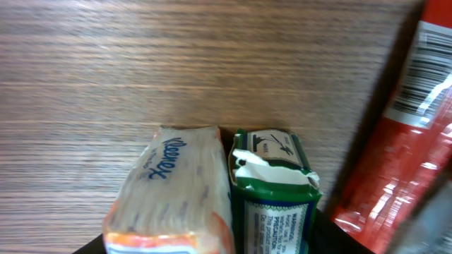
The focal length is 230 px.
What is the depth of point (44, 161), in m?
0.097
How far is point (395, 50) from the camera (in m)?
0.082
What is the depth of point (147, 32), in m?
0.079
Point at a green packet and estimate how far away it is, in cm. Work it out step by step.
Location: (277, 194)
Edges: (232, 191), (320, 191)
Span in pixels = 320 - 232 = 88 px
Real span ≈ 2.6 cm
Depth = focal length · real span / span in pixels = 230 · 2.6 / 88 = 6.8 cm
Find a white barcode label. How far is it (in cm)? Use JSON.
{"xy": [426, 83], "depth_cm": 7.7}
